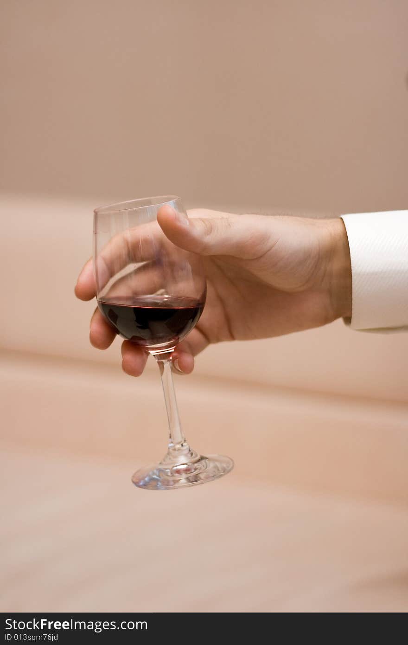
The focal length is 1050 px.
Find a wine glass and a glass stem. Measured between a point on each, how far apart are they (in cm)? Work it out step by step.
Wine glass: at (153, 317), depth ≈ 62.8 cm
Glass stem: at (171, 411), depth ≈ 64.4 cm
Gap across the image ≈ 5.9 cm
Depth gap = 64.4 - 62.8 = 1.6 cm
Distance = √(gap across the image² + depth gap²) = √(5.9² + 1.6²) = 6.1 cm
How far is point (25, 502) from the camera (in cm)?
92.9
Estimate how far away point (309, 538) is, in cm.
83.9
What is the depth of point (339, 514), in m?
0.90
